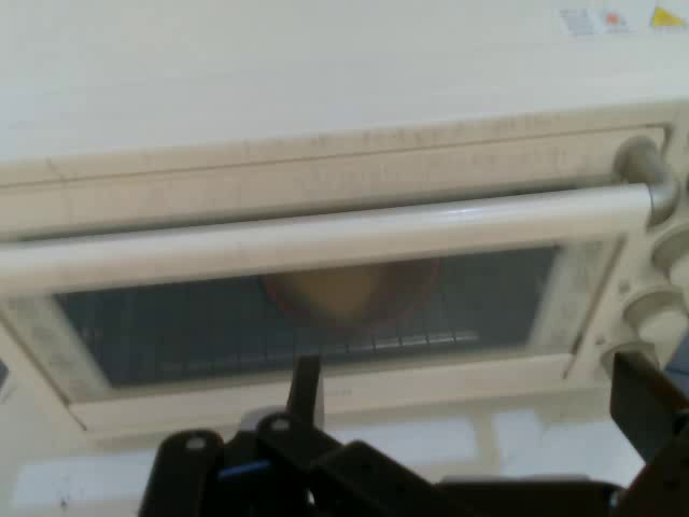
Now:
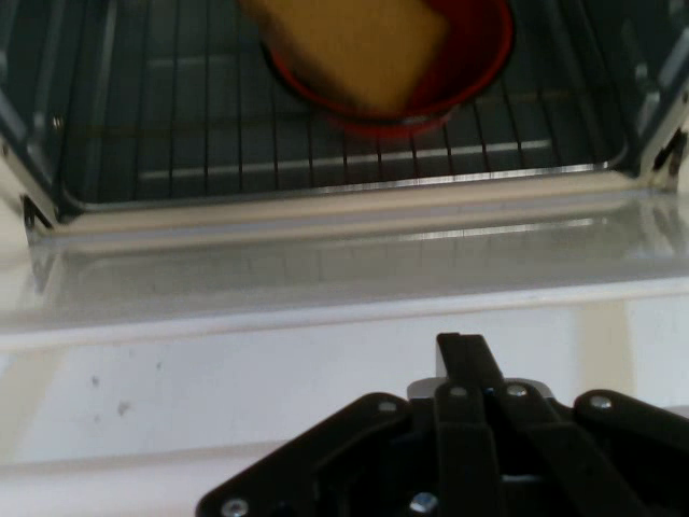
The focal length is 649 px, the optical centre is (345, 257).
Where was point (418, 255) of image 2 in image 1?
[382, 421]
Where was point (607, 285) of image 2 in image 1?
[534, 445]
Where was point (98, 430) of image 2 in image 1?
out of view
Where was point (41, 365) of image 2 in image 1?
out of view
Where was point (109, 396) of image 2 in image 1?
out of view
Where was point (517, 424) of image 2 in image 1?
on the gripper
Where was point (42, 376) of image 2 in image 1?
out of view
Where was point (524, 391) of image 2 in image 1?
on the gripper
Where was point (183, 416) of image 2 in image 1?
out of view
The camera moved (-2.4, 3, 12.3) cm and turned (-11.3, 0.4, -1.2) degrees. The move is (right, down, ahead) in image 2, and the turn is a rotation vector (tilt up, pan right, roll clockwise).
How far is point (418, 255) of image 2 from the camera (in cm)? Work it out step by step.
In image 1: (382, 421)
Lens distortion: small
Corrected for the turn = (382, 421) rotated by (11.3, -0.4, 1.2) degrees = (374, 290)
Disparity in x = 374 − 418 = -44 px
Pixels from centre = 374 − 345 = 29 px
Depth = (focal length × move right − pixels from centre × move ahead) ÷ disparity = (649 × (-2.4) − 29 × 12.3) ÷ (-44) = (-1557.6 − 356.7) ÷ (-44) = -1914.3 ÷ (-44) = 43.5 cm
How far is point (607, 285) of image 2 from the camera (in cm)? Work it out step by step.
In image 1: (534, 445)
Lens distortion: small
Corrected for the turn = (534, 445) rotated by (11.3, -0.4, 1.2) degrees = (520, 316)
Disparity in x = 520 − 607 = -87 px
Pixels from centre = 520 − 345 = 175 px
Depth = (focal length × move right − pixels from centre × move ahead) ÷ disparity = (649 × (-2.4) − 175 × 12.3) ÷ (-87) = (-1557.6 − 2152.5) ÷ (-87) = -3710.1 ÷ (-87) = 42.6 cm
